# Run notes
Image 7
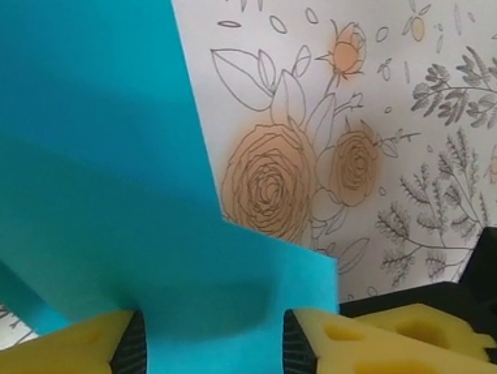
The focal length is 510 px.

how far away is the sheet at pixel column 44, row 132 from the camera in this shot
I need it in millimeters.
~98 millimeters

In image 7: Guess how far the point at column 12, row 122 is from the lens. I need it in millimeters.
~93 millimeters

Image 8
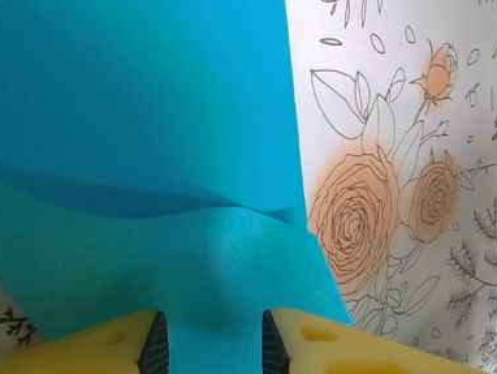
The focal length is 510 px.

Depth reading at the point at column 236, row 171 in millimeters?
~101 millimeters

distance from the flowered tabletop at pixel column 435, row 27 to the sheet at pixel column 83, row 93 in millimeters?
~113 millimeters

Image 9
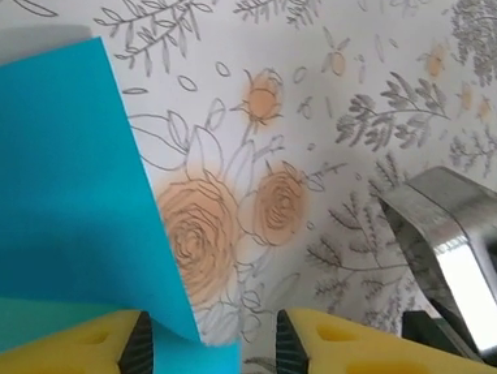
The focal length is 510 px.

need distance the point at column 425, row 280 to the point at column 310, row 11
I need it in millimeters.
~103 millimeters

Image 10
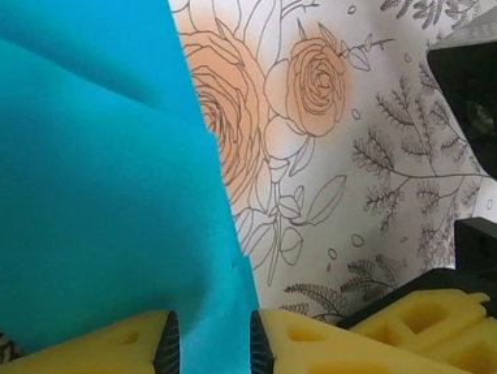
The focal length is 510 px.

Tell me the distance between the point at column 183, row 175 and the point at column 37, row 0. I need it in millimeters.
~39 millimeters

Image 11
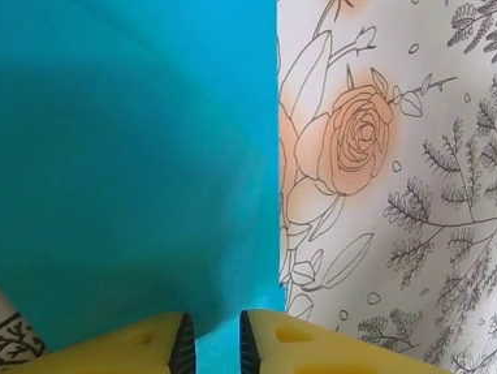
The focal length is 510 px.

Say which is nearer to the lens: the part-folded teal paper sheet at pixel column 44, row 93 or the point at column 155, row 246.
the part-folded teal paper sheet at pixel column 44, row 93

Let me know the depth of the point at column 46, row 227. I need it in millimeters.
~72 millimeters

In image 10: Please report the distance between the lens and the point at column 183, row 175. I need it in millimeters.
~92 millimeters

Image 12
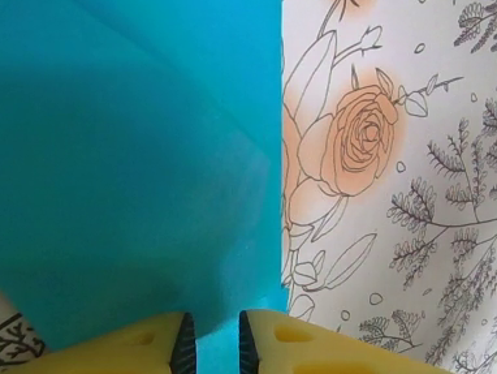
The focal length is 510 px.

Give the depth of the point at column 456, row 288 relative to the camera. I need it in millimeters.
~179 millimeters

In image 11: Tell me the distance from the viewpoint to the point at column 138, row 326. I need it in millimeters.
~82 millimeters

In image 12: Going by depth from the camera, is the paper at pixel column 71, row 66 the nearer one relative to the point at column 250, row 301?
yep

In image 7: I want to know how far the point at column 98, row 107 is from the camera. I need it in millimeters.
~106 millimeters

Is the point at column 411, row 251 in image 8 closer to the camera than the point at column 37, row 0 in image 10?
nope

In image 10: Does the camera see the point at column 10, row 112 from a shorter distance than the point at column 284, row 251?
yep

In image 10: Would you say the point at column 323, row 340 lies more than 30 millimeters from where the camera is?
yep

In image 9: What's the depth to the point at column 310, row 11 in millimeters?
~189 millimeters

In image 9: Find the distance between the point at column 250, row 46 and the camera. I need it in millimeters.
~166 millimeters

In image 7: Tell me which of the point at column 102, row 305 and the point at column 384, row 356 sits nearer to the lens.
the point at column 384, row 356

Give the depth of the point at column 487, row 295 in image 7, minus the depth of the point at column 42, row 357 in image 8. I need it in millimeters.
82 millimeters

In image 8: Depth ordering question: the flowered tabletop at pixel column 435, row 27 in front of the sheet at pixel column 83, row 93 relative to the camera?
nope

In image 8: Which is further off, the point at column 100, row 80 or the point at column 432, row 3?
the point at column 432, row 3

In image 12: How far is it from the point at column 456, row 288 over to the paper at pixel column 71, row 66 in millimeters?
~154 millimeters

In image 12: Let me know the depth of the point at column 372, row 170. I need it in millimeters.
~125 millimeters

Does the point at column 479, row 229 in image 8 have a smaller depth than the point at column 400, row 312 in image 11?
nope

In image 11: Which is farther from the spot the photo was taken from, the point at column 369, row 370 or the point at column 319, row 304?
the point at column 319, row 304

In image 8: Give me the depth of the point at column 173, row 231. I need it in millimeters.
~91 millimeters

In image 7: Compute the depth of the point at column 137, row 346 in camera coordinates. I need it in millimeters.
~87 millimeters

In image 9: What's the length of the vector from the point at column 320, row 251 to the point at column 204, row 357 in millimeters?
~66 millimeters

